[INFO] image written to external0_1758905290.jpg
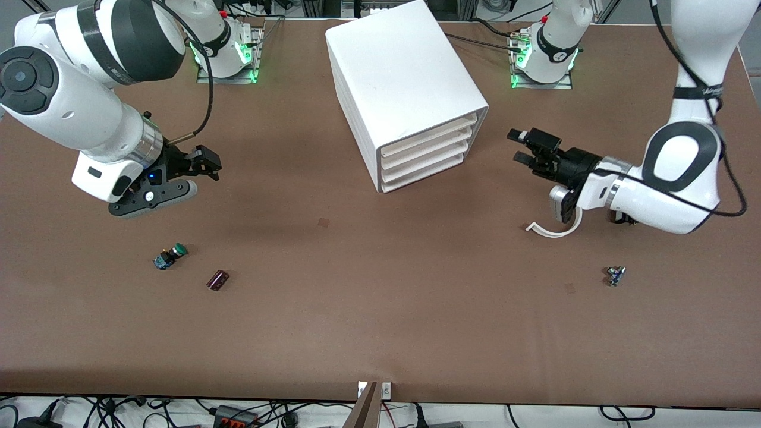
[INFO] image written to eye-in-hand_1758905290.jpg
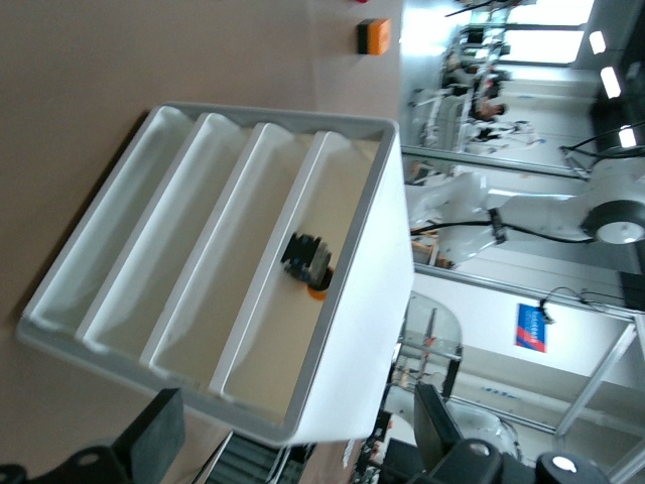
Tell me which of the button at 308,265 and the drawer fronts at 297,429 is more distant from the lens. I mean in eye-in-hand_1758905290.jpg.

The button

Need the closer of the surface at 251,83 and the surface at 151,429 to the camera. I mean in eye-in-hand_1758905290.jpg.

The surface at 151,429

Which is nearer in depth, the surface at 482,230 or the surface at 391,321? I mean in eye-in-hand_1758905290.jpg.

The surface at 391,321

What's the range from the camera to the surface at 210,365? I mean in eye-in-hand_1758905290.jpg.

~12.6 in

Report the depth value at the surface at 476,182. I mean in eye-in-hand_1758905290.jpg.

~38.0 in

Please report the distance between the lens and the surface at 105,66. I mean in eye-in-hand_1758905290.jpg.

~15.1 in

